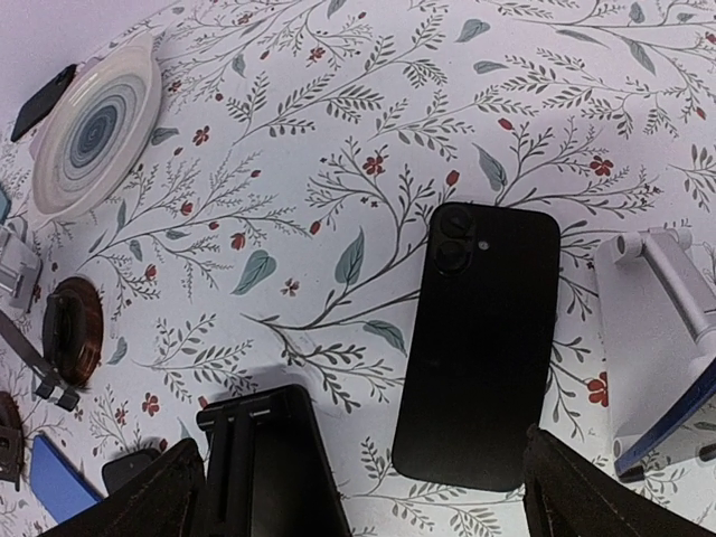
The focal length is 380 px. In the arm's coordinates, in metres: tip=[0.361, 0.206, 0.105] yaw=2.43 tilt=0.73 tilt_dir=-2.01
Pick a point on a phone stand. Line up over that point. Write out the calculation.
Phone stand: at (657, 302)
Going straight down, the gripper lands at: (408, 415)
Gap right in the picture ≈ 0.140 m
Gap up in the picture ≈ 0.044 m
Picture right, in the arm's axes = (cos(yaw), sin(yaw)) = (cos(2.43), sin(2.43)) = (-0.757, 0.653)
Picture up, in the arm's axes = (-sin(yaw), cos(yaw)) = (-0.653, -0.757)
Move = gap right * picture right + gap up * picture up = 0.140 * (-0.757, 0.653) + 0.044 * (-0.653, -0.757) = (-0.135, 0.058) m
Goal = tip + move = (0.361, 0.206) + (-0.135, 0.058) = (0.226, 0.264) m
Length of the move = sqrt((-0.135)^2 + 0.058^2) = 0.147 m
Lined up already (within 0.02 m)? 0.147 >= 0.02, so no
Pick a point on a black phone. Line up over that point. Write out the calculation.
Black phone: at (481, 349)
Going straight down, the gripper lands at: (408, 415)
Gap right in the picture ≈ 0.038 m
Gap up in the picture ≈ 0.030 m
Picture right, in the arm's axes = (cos(yaw), sin(yaw)) = (cos(2.43), sin(2.43)) = (-0.757, 0.653)
Picture up, in the arm's axes = (-sin(yaw), cos(yaw)) = (-0.653, -0.757)
Move = gap right * picture right + gap up * picture up = 0.038 * (-0.757, 0.653) + 0.030 * (-0.653, -0.757) = (-0.048, 0.002) m
Goal = tip + move = (0.361, 0.206) + (-0.048, 0.002) = (0.313, 0.208) m
Length of the move = sqrt((-0.048)^2 + 0.002^2) = 0.048 m
Lined up already (within 0.02 m)? 0.048 >= 0.02, so no
